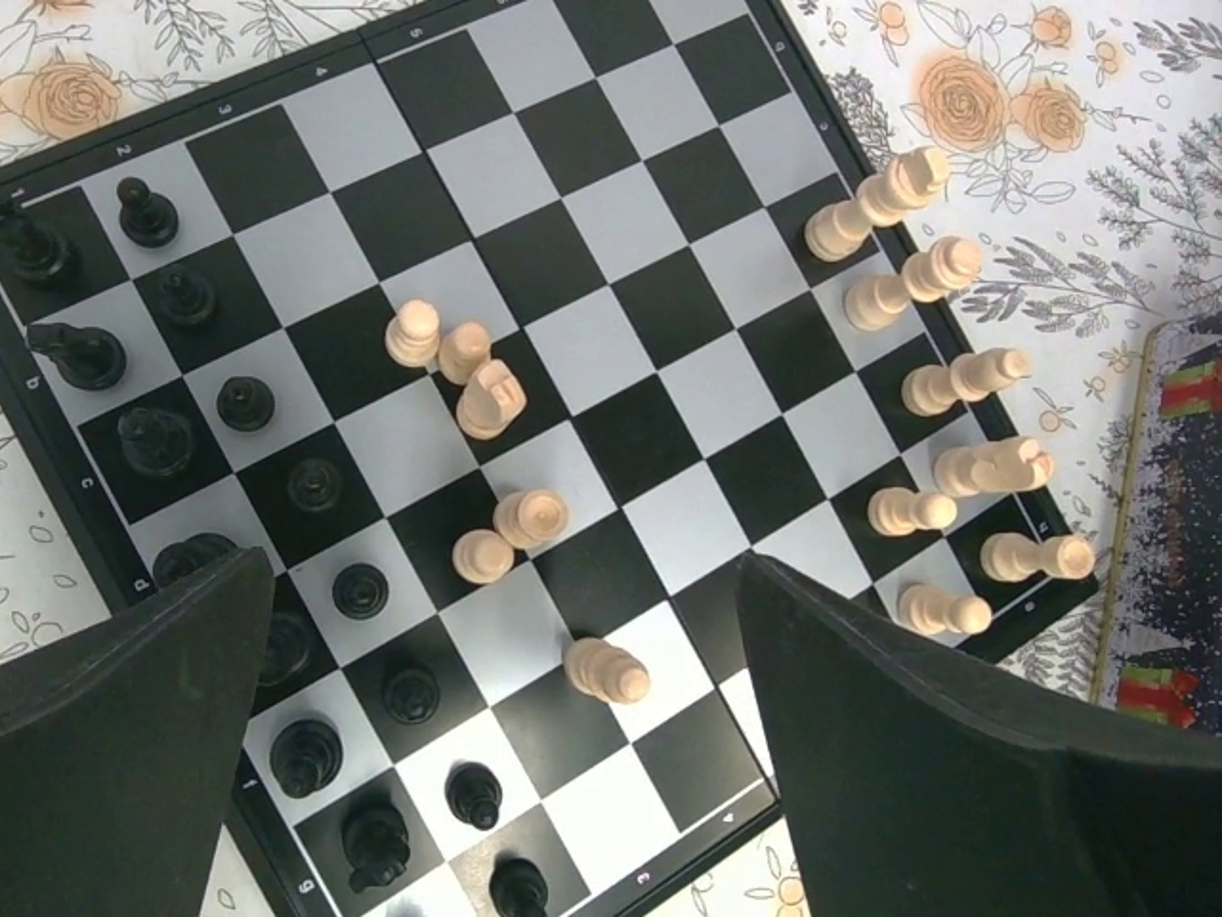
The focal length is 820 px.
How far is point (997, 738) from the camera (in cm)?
7.1
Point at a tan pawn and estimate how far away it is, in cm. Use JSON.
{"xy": [529, 514], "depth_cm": 21.7}
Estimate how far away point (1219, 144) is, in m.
0.338
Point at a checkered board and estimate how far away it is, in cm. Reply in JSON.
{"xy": [552, 163], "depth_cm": 26.2}
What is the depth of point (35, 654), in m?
0.096
